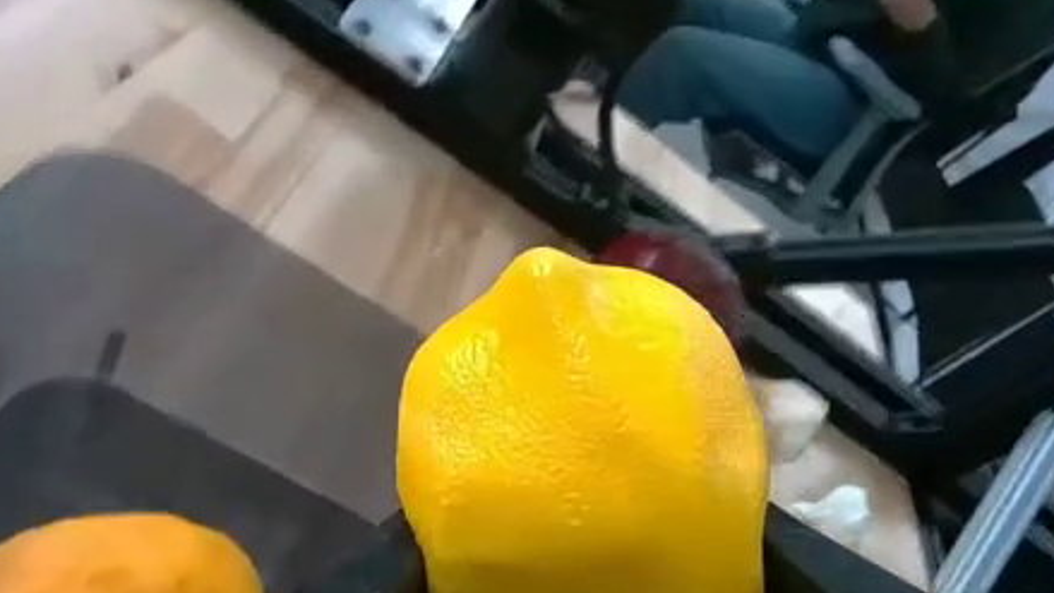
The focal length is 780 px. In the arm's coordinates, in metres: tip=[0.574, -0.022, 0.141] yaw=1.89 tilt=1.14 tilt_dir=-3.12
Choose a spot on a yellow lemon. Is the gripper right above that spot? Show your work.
Yellow lemon: pixel (582, 488)
Spot straight below the gripper: (590, 543)
Offset right in the picture ~ -0.017 m
Offset up in the picture ~ -0.009 m, after correcting for the viewing angle (in raw pixels, the point is above the landing spot)
Picture right, in the arm's axes = (cos(yaw), sin(yaw)) = (cos(1.89), sin(1.89)) = (-0.314, 0.949)
Picture up, in the arm's axes = (-sin(yaw), cos(yaw)) = (-0.949, -0.314)
Move = offset right * picture right + offset up * picture up = -0.017 * (-0.314, 0.949) + (-0.009) * (-0.949, -0.314) = (0.014, -0.013) m
Goal = tip + move = (0.574, -0.022) + (0.014, -0.013) = (0.588, -0.035) m
Distance to move = sqrt(0.014**2 + (-0.013)**2) = 0.019 m
Lined up (within 0.02 m)? 0.019 < 0.02, so yes
